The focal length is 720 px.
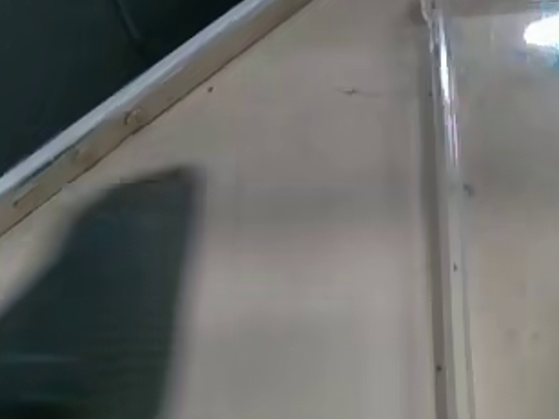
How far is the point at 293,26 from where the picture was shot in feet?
0.409

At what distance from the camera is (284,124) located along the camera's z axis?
115 mm

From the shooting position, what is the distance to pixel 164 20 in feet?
0.404

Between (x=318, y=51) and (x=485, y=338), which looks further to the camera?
(x=318, y=51)

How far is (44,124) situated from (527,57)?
0.256ft

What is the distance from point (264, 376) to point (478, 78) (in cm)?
5.8

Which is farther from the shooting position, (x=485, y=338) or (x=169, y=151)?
(x=169, y=151)

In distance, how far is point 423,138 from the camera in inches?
4.27

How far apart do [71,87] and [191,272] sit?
4.0 centimetres

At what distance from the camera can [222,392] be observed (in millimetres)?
91

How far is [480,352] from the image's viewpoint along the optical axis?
0.299 feet

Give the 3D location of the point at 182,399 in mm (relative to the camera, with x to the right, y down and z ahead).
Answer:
(-12, 23, 90)

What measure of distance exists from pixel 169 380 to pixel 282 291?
0.019 m

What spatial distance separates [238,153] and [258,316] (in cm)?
2.8

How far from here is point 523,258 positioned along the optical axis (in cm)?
9.6

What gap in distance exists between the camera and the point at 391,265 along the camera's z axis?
0.099 metres

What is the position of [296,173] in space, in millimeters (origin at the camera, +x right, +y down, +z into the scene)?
(3, -6, 109)

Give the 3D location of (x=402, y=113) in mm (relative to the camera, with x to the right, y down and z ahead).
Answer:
(19, -15, 112)

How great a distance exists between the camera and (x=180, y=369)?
9.3 cm
